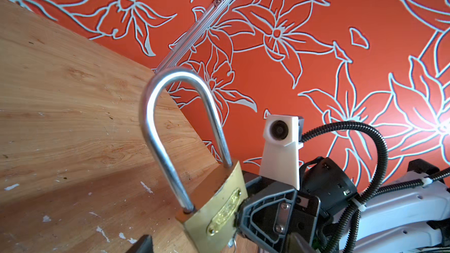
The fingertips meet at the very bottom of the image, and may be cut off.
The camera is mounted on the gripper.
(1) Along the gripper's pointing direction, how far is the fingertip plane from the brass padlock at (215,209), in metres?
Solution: Roughly 0.020 metres ahead of the tips.
